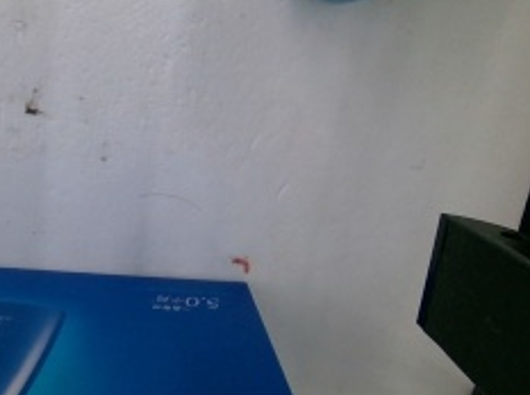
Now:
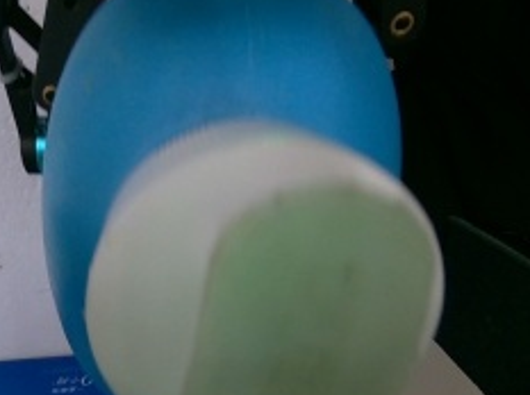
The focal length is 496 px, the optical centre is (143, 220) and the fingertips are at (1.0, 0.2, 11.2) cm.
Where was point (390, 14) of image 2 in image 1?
out of view
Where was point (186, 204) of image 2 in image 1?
out of view
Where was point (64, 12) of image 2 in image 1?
out of view
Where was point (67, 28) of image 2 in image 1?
out of view
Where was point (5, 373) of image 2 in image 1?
[97, 284]
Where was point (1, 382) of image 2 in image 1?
[93, 292]
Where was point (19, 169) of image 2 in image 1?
[150, 40]
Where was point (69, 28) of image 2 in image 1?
out of view
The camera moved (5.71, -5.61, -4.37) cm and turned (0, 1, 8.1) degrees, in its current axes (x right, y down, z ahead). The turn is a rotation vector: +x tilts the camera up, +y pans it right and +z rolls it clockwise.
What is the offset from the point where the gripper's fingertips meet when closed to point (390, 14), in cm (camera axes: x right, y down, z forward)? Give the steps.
Match in image 1: out of view, so can't triangulate
Depth ≈ 12.3 cm
Right of the camera = (x - centre x) × depth / focal length = (390 - 143) × 12.3 / 496 = 6.1 cm
Down from the camera = (y - centre y) × depth / focal length = (14 - 220) × 12.3 / 496 = -5.1 cm
Offset = (right, down, depth) - fingertips = (6.1, -5.1, 12.3) - (1.0, 0.2, 11.2) = (5.1, -5.3, 1.1) cm
Between the fingers? no
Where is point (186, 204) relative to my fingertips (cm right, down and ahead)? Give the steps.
Match in image 1: out of view, so can't triangulate
Depth ≈ 7.9 cm
Right of the camera = (x - centre x) × depth / focal length = (186 - 143) × 7.9 / 496 = 0.7 cm
Down from the camera = (y - centre y) × depth / focal length = (204 - 220) × 7.9 / 496 = -0.3 cm
Offset = (right, down, depth) - fingertips = (0.7, -0.3, 7.9) - (1.0, 0.2, 11.2) = (-0.3, -0.5, -3.3) cm
Between the fingers? maybe
